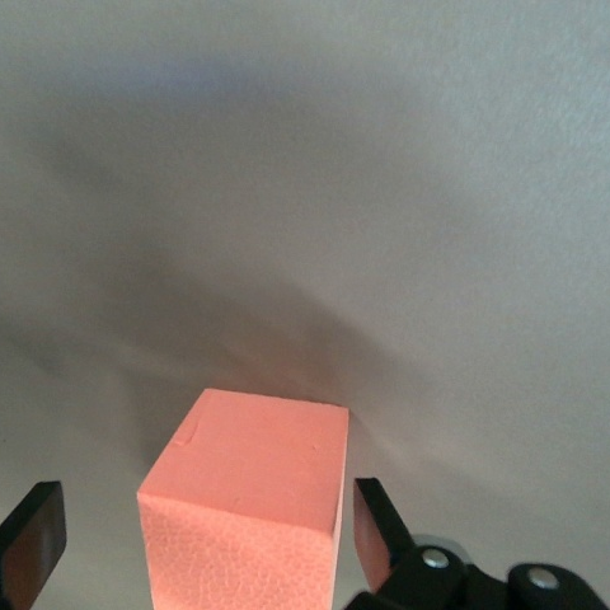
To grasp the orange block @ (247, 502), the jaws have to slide right.
